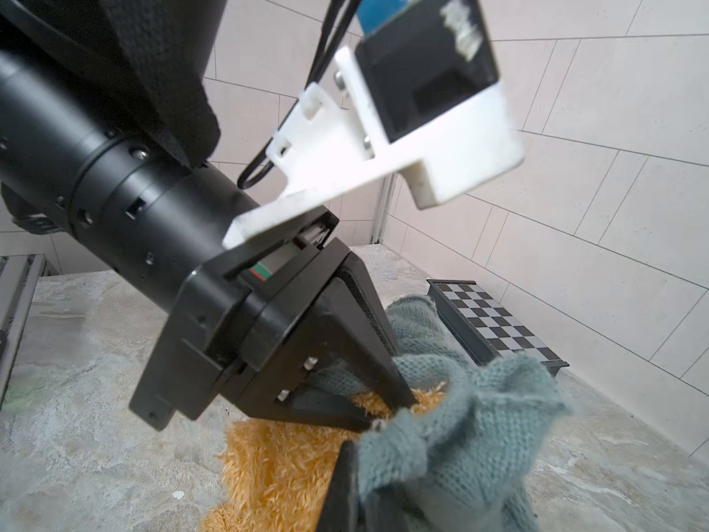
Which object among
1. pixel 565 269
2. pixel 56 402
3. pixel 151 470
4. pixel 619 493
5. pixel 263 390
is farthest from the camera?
pixel 565 269

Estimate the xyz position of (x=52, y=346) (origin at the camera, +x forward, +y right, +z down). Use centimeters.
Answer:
(36.2, -37.4, 9.4)

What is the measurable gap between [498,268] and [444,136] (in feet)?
2.054

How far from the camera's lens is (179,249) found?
0.333ft

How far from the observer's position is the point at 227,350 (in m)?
0.087

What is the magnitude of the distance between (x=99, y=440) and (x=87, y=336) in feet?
0.538

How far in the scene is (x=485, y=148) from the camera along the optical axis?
0.081 metres

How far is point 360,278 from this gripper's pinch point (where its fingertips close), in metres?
0.064

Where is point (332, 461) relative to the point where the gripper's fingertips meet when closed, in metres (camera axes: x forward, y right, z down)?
(0.041, -0.008, 0.028)

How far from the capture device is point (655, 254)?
446 mm

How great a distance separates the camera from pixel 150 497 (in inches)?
9.72

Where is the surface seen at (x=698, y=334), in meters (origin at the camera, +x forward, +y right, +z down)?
(0.416, 0.480, 0.090)

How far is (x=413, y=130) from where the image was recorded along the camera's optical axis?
8.3cm

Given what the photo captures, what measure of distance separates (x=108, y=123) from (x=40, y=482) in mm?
317

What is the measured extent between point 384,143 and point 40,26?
0.098 meters

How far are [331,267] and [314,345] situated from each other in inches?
1.12

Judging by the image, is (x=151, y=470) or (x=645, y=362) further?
(x=645, y=362)

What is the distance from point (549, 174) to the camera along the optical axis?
55.0cm

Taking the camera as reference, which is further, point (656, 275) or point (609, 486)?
point (656, 275)

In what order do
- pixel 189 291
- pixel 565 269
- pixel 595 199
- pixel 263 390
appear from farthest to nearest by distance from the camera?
1. pixel 565 269
2. pixel 595 199
3. pixel 263 390
4. pixel 189 291

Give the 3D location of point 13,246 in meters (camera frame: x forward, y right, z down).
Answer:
(0.492, -0.562, -0.031)

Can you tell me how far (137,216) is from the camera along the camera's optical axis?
10.1 cm

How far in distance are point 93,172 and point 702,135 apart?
633 millimetres

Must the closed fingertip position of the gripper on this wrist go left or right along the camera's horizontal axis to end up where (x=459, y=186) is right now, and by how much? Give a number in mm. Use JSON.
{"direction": "right", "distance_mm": 31}

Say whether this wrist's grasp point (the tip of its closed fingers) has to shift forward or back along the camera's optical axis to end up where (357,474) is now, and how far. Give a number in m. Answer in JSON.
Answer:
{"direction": "back", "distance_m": 0.016}

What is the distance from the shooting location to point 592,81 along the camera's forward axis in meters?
0.494

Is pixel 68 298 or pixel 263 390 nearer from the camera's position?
pixel 263 390
